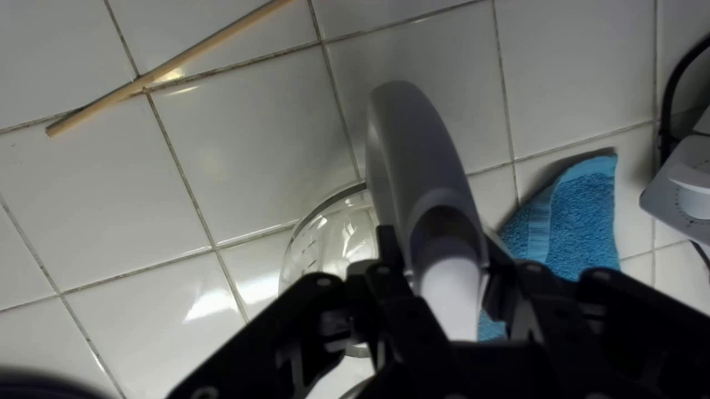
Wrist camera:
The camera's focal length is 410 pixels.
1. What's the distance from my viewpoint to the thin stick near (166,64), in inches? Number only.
9.6
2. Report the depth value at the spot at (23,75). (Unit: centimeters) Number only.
23.7
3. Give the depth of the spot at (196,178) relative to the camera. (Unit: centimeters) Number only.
26.9
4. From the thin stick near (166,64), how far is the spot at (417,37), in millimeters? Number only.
154
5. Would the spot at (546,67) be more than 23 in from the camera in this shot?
No.
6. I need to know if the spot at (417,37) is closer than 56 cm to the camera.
Yes.
